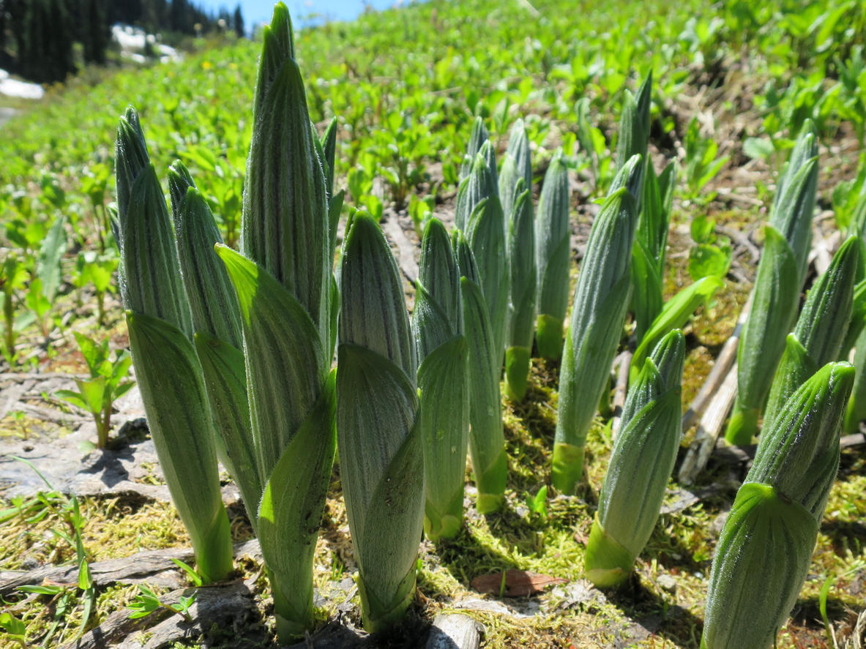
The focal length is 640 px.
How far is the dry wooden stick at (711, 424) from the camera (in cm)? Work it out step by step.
Opposite edges: (737, 364), (685, 485)
True size ≈ 9.3 cm
Size in the image = √((737 − 685)² + (485 − 364)²) = 132 px
Distance = focal length × true size ÷ size in the image = 640 × 9.3 ÷ 132 = 45.1 cm
